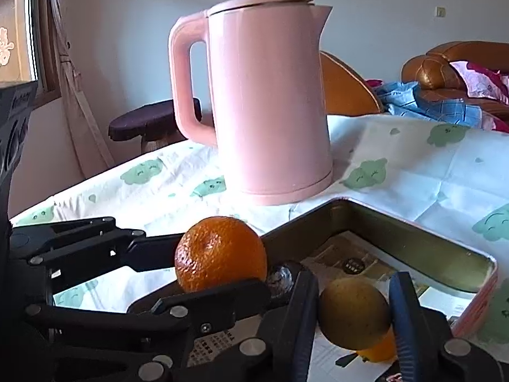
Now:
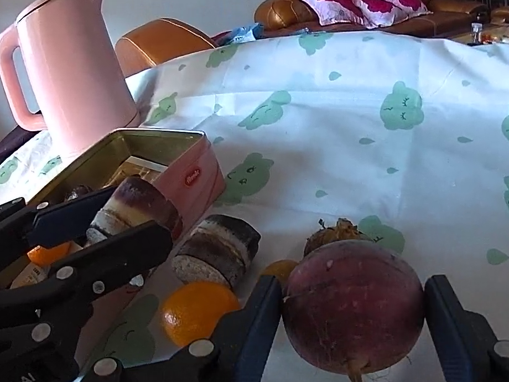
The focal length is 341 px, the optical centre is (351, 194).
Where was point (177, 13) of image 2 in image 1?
[331, 48]
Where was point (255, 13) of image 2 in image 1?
[403, 67]
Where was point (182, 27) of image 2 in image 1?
[340, 65]
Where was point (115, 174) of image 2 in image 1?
[324, 246]
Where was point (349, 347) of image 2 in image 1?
moved
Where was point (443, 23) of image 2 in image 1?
out of view
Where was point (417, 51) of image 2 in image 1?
out of view
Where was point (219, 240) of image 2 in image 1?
out of view
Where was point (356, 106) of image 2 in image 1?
out of view
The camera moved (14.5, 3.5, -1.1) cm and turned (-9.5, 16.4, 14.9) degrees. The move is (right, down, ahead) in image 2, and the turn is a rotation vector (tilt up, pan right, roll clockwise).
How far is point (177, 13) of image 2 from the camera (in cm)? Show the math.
Match in image 1: (331, 48)
Lens distortion: too large to triangulate
Estimated depth ≈ 201.5 cm
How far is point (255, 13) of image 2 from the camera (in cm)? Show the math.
Match in image 1: (403, 67)
Lens distortion: too large to triangulate
Estimated depth ≈ 243.4 cm
